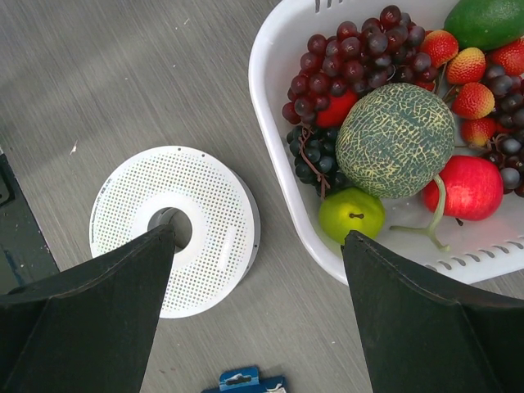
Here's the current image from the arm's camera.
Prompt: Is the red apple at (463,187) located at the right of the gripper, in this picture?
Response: yes

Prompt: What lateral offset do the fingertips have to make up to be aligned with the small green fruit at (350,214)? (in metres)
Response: right 0.089 m

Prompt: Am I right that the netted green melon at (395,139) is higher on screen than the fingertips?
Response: yes

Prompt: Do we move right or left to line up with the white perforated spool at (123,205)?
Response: left

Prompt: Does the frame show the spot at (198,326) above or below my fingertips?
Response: below

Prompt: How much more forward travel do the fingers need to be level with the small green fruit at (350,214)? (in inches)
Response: about 4.3 in

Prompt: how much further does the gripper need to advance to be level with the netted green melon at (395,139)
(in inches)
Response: about 5.8 in

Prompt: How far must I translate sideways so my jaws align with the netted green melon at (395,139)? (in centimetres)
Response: right 12.4 cm

